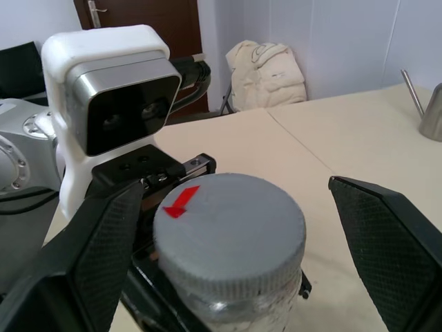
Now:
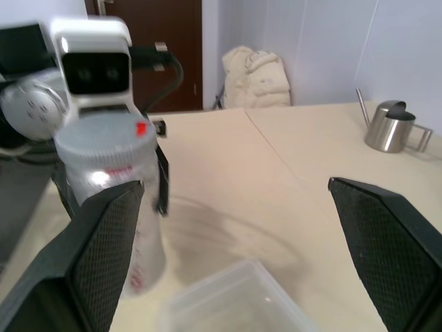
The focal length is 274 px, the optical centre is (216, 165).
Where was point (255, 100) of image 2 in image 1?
[269, 96]
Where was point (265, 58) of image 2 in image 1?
[273, 50]
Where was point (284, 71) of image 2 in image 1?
[296, 61]
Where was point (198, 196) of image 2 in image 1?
hidden
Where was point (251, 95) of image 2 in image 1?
[262, 91]
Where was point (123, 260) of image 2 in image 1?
on the gripper
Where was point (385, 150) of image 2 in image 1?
out of view
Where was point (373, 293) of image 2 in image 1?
on the gripper
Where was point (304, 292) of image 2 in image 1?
out of view
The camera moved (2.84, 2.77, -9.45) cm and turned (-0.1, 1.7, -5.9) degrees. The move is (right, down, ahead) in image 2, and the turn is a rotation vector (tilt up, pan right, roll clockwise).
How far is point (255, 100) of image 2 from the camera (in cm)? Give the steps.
Match in image 1: (269, 96)
Lens distortion: small
Corrected for the turn = (269, 96) rotated by (0.1, -1.7, 5.9) degrees = (267, 101)
Disparity in x = 267 - 255 = 12 px
Pixels from centre = 267 - 216 = 51 px
Depth = (focal length × move right - pixels from centre × move ahead) / disparity = (274 × 2.84 - 51 × (-9.45)) / 12 = (778.16 - (-481.95)) / 12 = 1260.11 / 12 = 105.0 cm
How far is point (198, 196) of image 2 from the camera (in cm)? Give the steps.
Match in image 1: hidden, so can't triangulate
Estimated depth ≈ 40.8 cm
